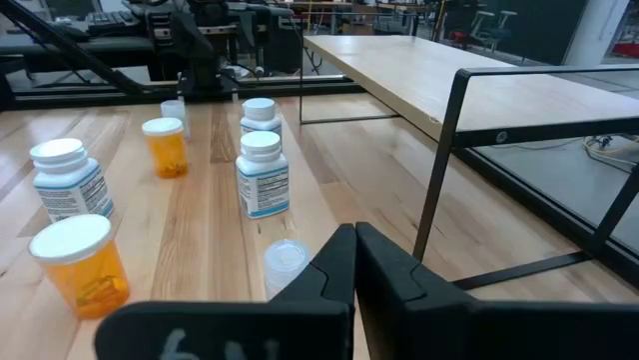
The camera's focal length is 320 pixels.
If the photo were rotated 180 degrees, which side of the small white bottle at pixel (261,120) would the white cap at pixel (74,238) be on, left or right? Right.
If I tell someone to run a cable straight from the camera to one object, which needs less cable, the white cap at pixel (74,238) or the small white bottle at pixel (261,120)? The white cap.
Seen by the camera, which item is not farther left, the white cap at pixel (74,238) or the small white bottle at pixel (261,120)? The small white bottle.
